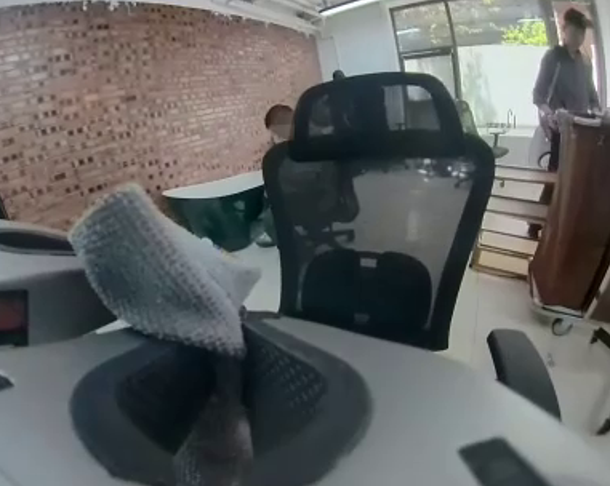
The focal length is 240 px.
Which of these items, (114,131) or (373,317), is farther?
(114,131)

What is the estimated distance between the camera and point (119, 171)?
1.442m

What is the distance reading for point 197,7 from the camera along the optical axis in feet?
4.964

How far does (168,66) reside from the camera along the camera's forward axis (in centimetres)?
150.2

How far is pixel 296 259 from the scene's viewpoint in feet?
2.055

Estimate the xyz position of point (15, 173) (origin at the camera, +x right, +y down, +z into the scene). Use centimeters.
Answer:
(-184.6, -35.2, 77.9)

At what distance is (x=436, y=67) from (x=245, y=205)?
369.0cm

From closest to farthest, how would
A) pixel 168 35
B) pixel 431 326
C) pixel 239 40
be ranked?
pixel 431 326 < pixel 168 35 < pixel 239 40

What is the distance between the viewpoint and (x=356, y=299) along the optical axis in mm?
609

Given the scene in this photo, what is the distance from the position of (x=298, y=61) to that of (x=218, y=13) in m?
1.651

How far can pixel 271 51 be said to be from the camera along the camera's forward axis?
258.4cm

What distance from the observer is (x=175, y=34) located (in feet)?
4.716

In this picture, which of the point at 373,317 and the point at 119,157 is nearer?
the point at 373,317

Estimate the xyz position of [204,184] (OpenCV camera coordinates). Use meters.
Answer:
(-0.967, -0.556, 2.141)

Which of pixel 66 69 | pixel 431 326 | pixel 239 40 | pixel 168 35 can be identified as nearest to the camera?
pixel 431 326

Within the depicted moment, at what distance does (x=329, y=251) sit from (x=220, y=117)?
2.242 metres

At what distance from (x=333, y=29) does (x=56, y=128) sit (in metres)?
4.384

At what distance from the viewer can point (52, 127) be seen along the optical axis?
0.898 meters

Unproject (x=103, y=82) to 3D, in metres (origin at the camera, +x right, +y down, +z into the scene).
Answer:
(-1.454, -1.180, 1.092)

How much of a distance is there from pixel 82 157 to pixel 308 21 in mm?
4123

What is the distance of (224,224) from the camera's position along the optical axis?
6.077ft

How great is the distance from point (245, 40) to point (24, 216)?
2948mm
